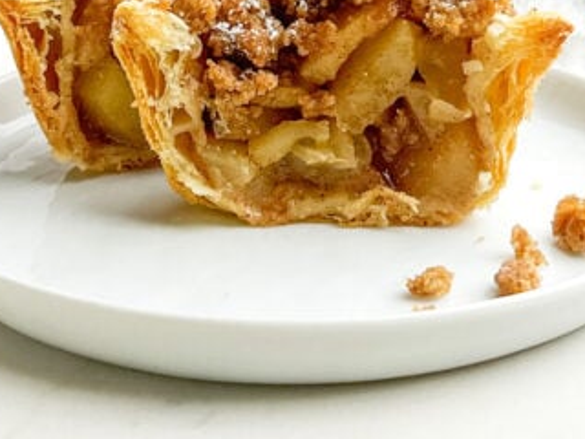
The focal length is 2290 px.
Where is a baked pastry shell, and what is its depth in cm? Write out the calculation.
Pixel: (342, 198)
Opposite edges: (145, 125), (514, 136)
Size in pixels = √((514 − 145)² + (136 − 125)²) = 369 px
Actual size ≈ 6.1 cm
Depth = focal length × actual size ÷ size in pixels = 2290 × 6.1 ÷ 369 = 37.9 cm
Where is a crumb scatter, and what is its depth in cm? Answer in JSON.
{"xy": [578, 225], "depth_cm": 36.0}
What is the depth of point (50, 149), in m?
0.402
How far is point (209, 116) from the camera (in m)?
0.383
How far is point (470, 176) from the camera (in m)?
0.380
